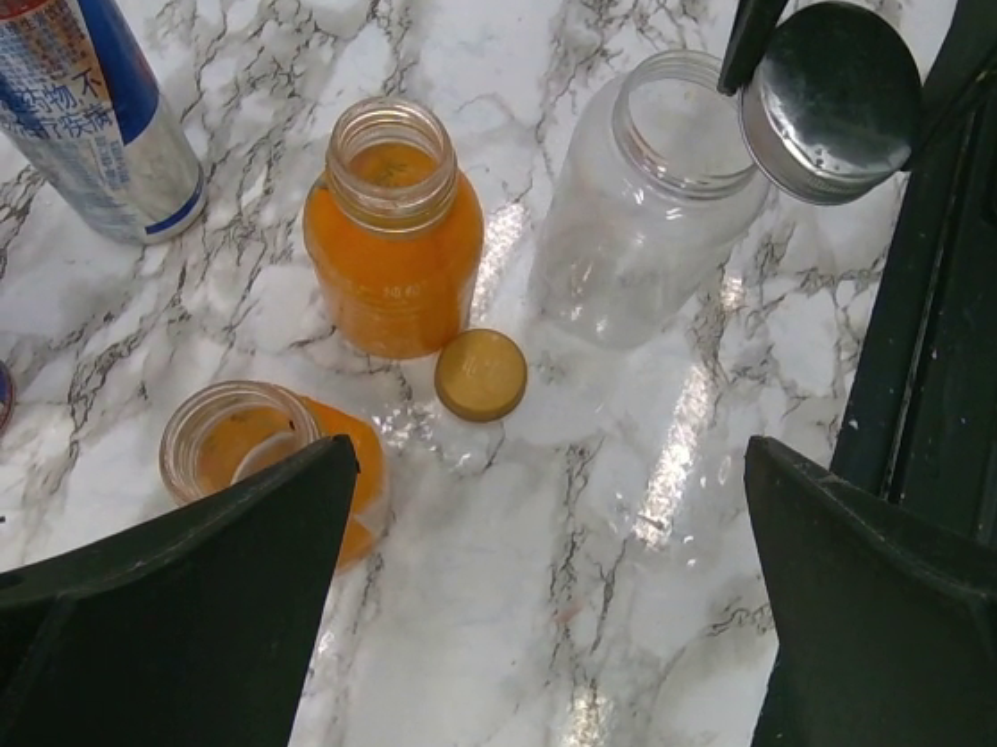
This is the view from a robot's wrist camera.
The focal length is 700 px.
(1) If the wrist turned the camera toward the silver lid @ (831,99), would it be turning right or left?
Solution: right
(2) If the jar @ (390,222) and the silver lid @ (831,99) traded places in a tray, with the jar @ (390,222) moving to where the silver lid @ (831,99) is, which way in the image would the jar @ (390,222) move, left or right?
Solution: right
